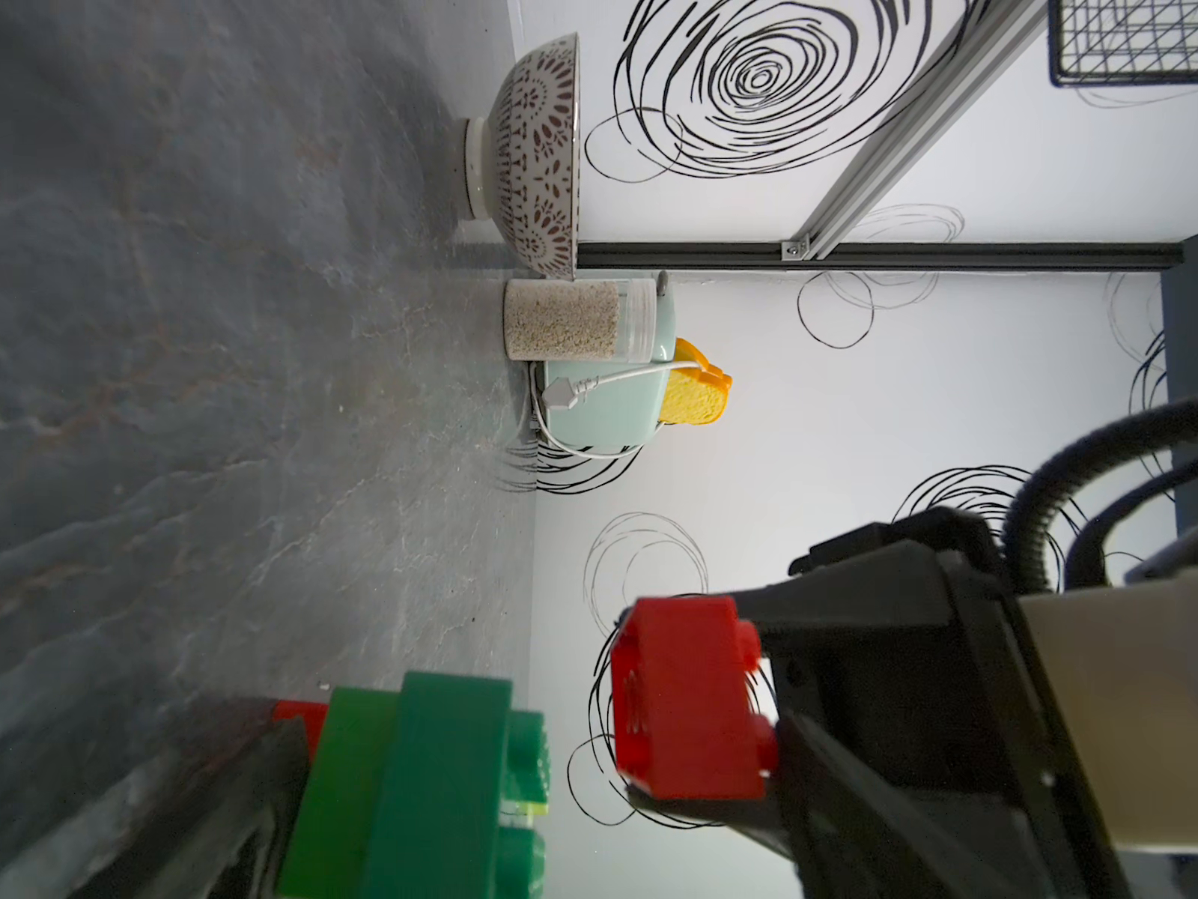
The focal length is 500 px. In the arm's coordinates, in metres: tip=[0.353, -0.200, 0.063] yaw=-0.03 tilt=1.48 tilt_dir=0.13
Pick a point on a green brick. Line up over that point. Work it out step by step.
Green brick: at (323, 869)
Going straight down, the gripper lands at: (535, 739)
Gap right in the image ~ -0.025 m
Gap up in the image ~ -0.001 m
Image right, in the arm's axes = (cos(yaw), sin(yaw)) = (cos(-0.03), sin(-0.03)) = (1.000, -0.030)
Image up, in the arm's axes = (-sin(yaw), cos(yaw)) = (0.030, 1.000)
Move = gap right * image right + gap up * image up = -0.025 * (1.000, -0.030) + (-0.001) * (0.030, 1.000) = (-0.025, 0.000) m
Goal = tip + move = (0.353, -0.200) + (-0.025, 0.000) = (0.328, -0.200) m
Distance to move = sqrt((-0.025)**2 + 0.000**2) = 0.025 m
Lined up before the move (within 0.02 m)? 0.025 >= 0.02, so no
